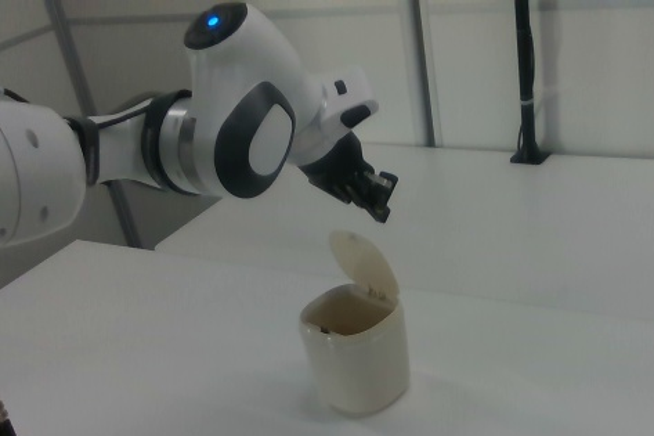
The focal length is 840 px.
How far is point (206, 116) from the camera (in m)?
0.790
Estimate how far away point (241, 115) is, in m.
0.792
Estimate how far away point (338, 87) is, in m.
0.903
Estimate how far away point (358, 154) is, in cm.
96.4
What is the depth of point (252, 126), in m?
0.793
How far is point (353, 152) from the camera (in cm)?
95.4
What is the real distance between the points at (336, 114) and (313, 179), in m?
0.100
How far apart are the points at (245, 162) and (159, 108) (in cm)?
11.8
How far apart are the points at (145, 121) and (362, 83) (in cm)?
23.0
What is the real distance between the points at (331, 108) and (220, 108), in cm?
14.1
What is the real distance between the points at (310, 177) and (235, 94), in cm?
18.8
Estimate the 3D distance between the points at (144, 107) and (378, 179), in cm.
27.4
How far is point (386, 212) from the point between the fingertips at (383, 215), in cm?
1.8
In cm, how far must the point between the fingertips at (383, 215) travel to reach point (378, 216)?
2.2
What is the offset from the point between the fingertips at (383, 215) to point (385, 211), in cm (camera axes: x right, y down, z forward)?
0.2, -0.2, -2.4
